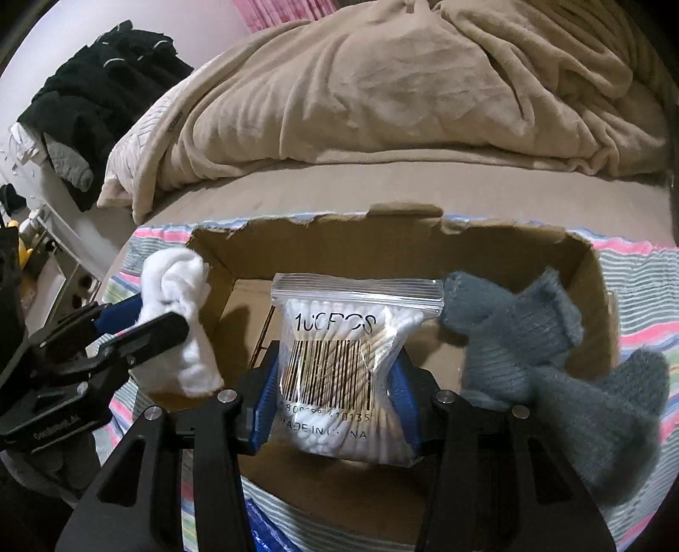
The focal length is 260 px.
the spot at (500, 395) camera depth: 8.2 centimeters
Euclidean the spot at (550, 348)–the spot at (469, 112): 27.1 centimeters
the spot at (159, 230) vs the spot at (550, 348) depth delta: 24.3 centimeters
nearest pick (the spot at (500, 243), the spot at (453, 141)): the spot at (500, 243)
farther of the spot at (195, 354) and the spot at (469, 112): the spot at (469, 112)
